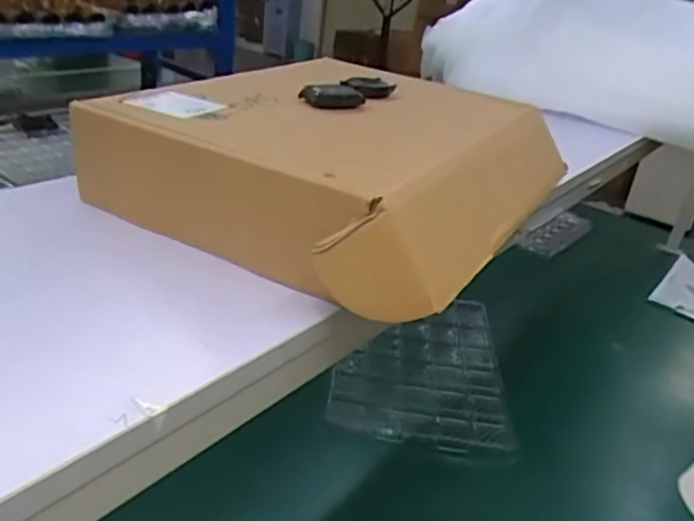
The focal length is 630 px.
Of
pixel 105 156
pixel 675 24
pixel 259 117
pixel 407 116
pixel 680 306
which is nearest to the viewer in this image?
pixel 105 156

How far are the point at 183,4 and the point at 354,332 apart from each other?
172.7 centimetres

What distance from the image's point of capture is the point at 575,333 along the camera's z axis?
4.985 ft

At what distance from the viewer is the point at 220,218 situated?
452 mm

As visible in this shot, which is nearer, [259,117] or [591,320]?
[259,117]

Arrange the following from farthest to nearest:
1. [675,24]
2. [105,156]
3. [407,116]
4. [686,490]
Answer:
[675,24] → [407,116] → [105,156] → [686,490]

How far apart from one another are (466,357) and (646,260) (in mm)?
924

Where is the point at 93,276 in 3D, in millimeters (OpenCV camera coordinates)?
(-191, 12, 474)

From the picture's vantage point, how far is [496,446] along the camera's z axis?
98.2cm

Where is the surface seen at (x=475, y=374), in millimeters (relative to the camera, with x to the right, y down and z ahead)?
(234, 208, 1146)

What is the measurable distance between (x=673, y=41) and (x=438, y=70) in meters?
0.426

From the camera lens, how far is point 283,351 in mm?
376

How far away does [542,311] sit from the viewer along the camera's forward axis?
60.18 inches

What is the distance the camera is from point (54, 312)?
0.489 metres

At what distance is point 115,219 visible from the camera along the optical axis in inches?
19.33

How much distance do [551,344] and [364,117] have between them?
1056 millimetres

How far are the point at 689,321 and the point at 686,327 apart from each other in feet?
0.085

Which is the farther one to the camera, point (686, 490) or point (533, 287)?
point (533, 287)

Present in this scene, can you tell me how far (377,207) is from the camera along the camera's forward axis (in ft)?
1.228

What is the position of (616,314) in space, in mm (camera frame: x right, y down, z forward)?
(698, 139, 1631)

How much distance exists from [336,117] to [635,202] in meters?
1.543

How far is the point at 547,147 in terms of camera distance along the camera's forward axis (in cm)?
65.6

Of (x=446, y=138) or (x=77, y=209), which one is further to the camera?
(x=446, y=138)
